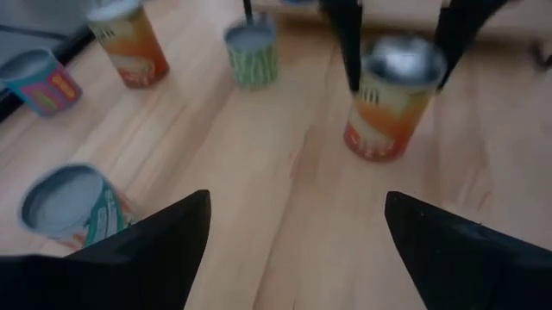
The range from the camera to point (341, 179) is 11.3 inches.
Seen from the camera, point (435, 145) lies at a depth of 12.1 inches.
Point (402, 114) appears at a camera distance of 9.4 inches.
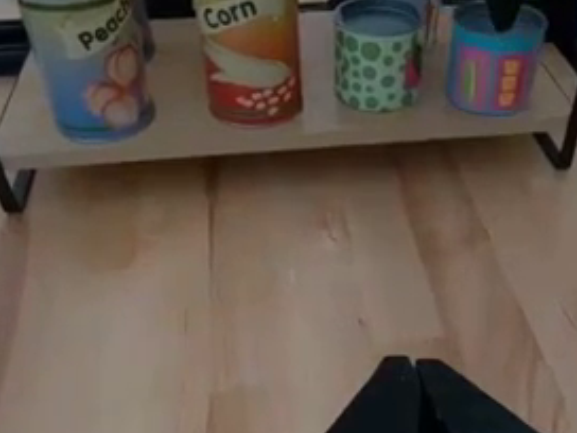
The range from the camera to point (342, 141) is 19.3 inches.
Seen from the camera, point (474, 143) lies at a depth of 21.7 inches.
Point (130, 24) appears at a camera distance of 18.3 inches.
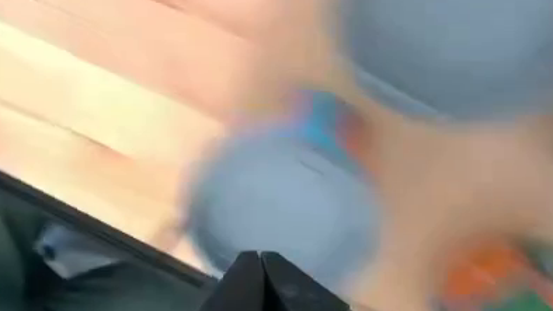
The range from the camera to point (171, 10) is 9.1 inches.
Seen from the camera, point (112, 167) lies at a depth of 10.8 inches.
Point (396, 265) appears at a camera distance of 7.6 inches.
